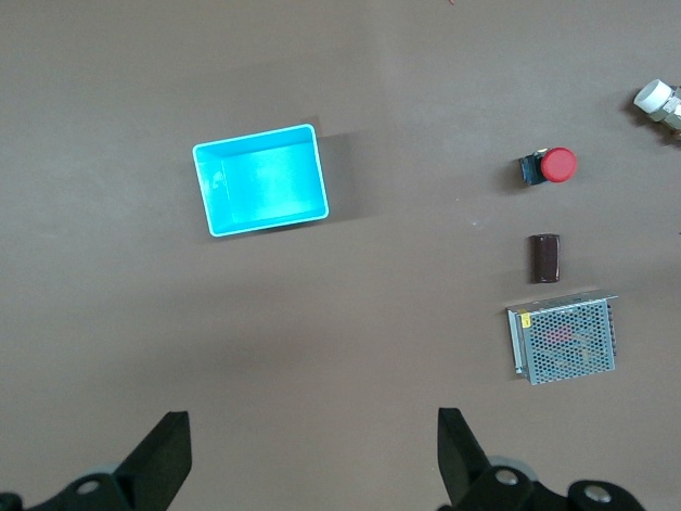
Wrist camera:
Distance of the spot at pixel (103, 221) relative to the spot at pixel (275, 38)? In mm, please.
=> 335
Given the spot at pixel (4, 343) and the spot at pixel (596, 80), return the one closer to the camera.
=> spot at pixel (596, 80)
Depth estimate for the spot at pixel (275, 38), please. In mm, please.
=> 530
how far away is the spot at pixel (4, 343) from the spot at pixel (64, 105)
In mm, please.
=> 350
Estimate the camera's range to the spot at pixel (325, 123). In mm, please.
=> 542
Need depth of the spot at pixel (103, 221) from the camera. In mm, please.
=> 572
